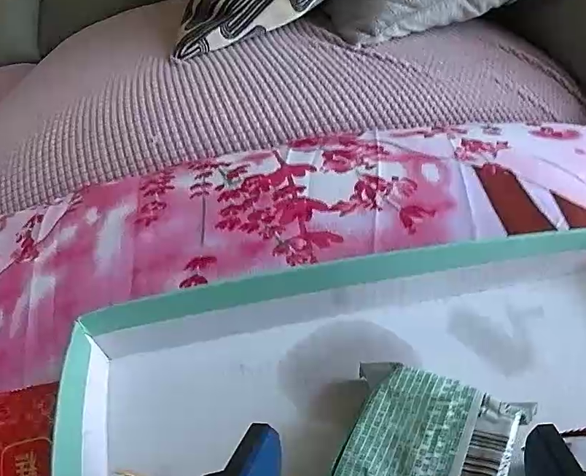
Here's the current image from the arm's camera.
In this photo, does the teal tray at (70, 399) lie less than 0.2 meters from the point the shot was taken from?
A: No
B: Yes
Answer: B
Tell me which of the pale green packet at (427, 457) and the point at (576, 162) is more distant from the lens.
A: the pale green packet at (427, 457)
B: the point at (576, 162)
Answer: B
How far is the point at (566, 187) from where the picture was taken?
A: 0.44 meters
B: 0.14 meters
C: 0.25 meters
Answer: C
